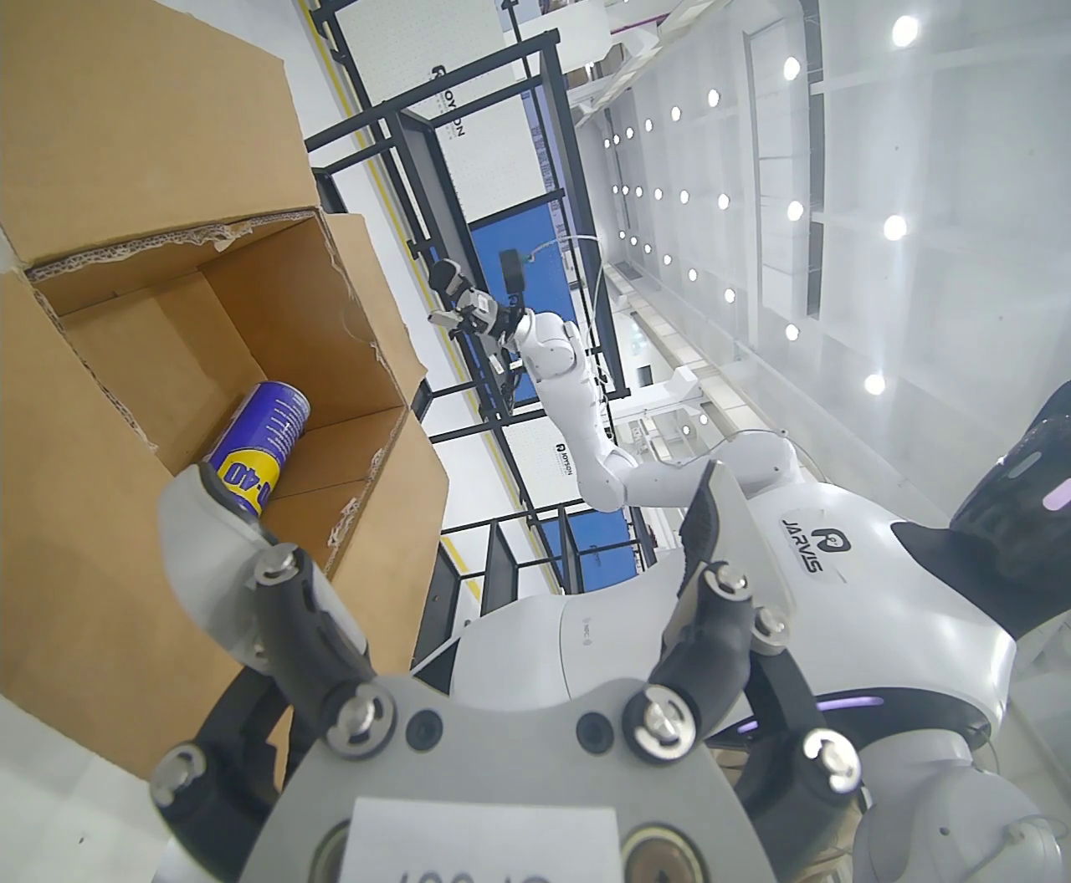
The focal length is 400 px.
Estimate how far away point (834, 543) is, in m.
0.394
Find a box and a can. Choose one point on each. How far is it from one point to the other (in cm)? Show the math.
Box: at (176, 142), depth ~ 21.7 cm
Can: at (251, 451), depth ~ 36.1 cm
Offset across the image ~ 18.8 cm
Depth offset = 36.1 - 21.7 = 14.4 cm
Straight-line distance = sqrt(offset across the image**2 + depth offset**2) = sqrt(18.8**2 + 14.4**2) = 23.7 cm
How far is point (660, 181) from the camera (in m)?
5.807
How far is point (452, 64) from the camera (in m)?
2.277
